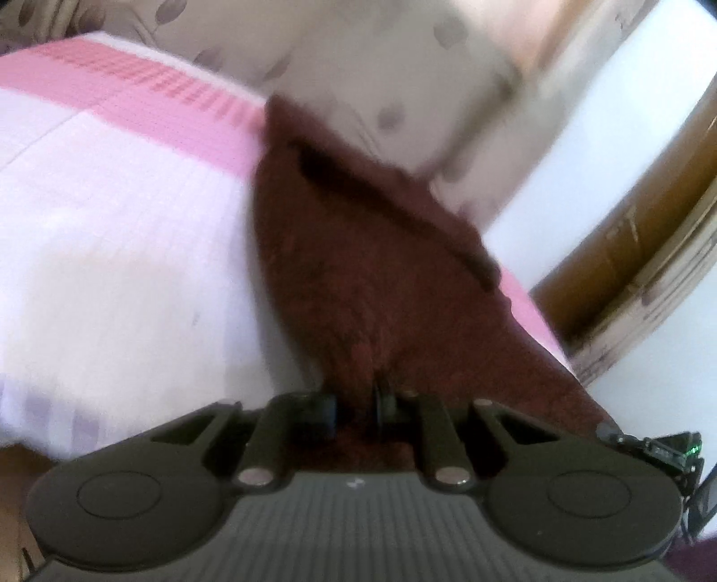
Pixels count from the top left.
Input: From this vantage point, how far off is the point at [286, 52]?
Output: Roughly 48.5 cm
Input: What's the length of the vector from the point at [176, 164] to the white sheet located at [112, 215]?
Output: Roughly 9.9 cm
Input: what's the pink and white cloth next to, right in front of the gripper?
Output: a dark reddish-brown fabric
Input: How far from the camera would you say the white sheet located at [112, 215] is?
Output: Roughly 16.6 cm
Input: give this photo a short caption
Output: gripper holding up dark brown cloth
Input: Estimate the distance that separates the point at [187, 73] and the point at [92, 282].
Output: Roughly 47.8 cm
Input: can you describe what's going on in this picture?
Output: a black gripper is holding a dark reddish-brown piece of fabric over a white and pink covered surface that looks like a bed. the fabric stretches to the right, where another dark mechanical piece seems to have hold of it. behind it there's a pale patterned cloth and a brown panel that might be a door.
